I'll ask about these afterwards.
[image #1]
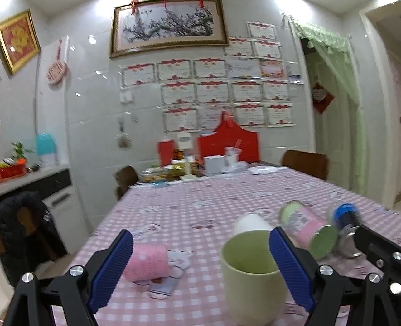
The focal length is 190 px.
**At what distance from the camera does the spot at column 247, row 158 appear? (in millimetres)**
The camera is 1279 millimeters from the spot at column 247, row 158.

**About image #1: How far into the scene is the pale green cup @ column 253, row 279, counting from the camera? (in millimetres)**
Somewhere near 135 millimeters.

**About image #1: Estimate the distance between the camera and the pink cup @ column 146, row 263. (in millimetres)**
Roughly 247 millimeters from the viewpoint.

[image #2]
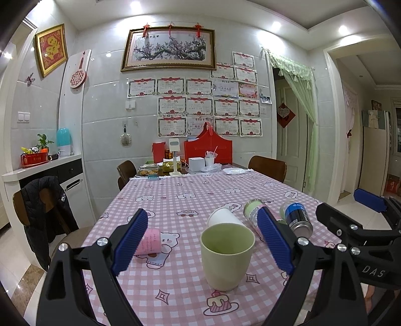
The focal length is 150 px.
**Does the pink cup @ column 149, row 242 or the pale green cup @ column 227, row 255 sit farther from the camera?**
The pink cup lies farther out.

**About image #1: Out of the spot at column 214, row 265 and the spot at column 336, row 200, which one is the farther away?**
I'd go with the spot at column 336, row 200.

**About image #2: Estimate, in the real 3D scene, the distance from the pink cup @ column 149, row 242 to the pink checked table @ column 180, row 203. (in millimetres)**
approx 290 millimeters

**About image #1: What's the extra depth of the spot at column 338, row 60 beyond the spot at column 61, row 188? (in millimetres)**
By about 282 millimeters.

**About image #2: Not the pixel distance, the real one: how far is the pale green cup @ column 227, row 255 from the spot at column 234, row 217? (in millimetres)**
183 millimeters

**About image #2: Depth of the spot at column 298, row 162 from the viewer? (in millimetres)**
That's 2112 millimeters.

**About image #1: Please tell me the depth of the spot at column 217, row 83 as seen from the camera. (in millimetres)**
It's roughly 1389 millimeters from the lens.

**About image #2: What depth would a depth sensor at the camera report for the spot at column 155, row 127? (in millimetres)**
About 1347 millimeters from the camera.

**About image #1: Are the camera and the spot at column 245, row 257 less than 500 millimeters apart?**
Yes

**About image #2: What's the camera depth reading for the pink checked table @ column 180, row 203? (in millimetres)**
I'd estimate 559 millimeters.

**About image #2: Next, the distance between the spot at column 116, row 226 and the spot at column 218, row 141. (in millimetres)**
Around 1055 millimeters.

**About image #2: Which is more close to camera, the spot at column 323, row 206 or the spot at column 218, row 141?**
The spot at column 323, row 206, I think.

